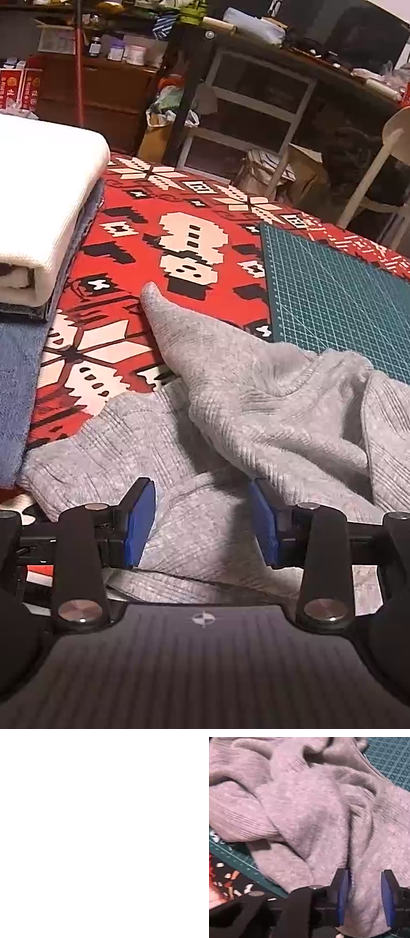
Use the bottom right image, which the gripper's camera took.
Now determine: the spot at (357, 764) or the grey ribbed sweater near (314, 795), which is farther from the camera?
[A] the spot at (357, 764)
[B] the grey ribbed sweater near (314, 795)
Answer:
A
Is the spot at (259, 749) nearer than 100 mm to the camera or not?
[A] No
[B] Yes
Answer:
A
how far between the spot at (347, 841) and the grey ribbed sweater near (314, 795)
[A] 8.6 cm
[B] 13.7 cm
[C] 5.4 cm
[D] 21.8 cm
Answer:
C
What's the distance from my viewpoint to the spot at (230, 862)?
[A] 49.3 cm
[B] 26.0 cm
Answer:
B
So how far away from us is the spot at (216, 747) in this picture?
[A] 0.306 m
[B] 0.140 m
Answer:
A
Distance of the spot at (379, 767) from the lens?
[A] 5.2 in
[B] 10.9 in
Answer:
B
